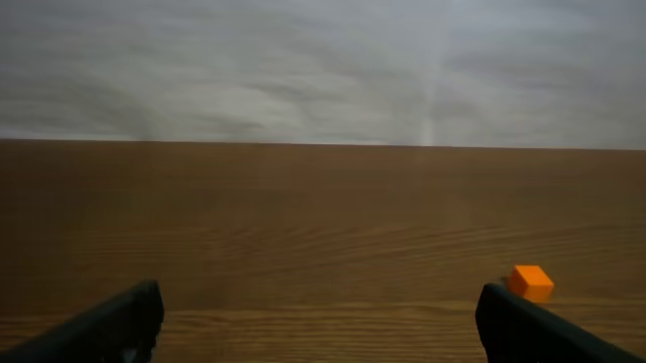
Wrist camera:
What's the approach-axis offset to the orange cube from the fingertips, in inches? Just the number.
7.0
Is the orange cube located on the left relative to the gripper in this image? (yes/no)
no
